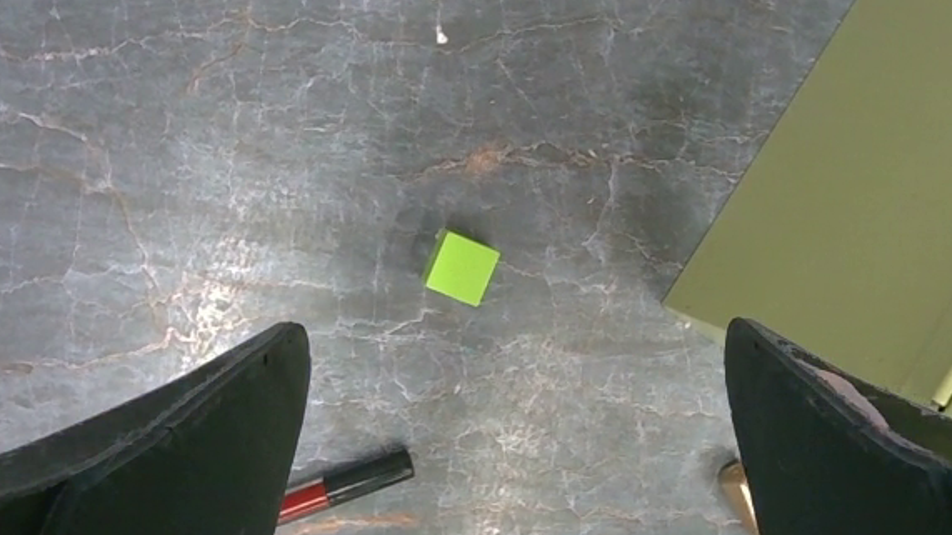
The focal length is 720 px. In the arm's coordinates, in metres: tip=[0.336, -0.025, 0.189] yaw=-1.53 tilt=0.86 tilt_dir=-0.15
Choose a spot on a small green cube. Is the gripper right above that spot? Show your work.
Small green cube: at (465, 262)
Going straight down, the gripper lands at: (437, 278)
Error right in the picture: about 0.011 m
Error up in the picture: about 0.007 m
Picture right, in the arm's axes = (cos(yaw), sin(yaw)) = (cos(-1.53), sin(-1.53)) = (0.041, -0.999)
Picture up, in the arm's axes = (-sin(yaw), cos(yaw)) = (0.999, 0.041)
Move = error right * picture right + error up * picture up = 0.011 * (0.041, -0.999) + 0.007 * (0.999, 0.041) = (0.007, -0.011) m
Target = tip + move = (0.336, -0.025) + (0.007, -0.011) = (0.343, -0.036) m
Distance to move = sqrt(0.007^2 + (-0.011)^2) = 0.013 m
Lined up (within 0.02 m)? 0.013 < 0.02, so yes
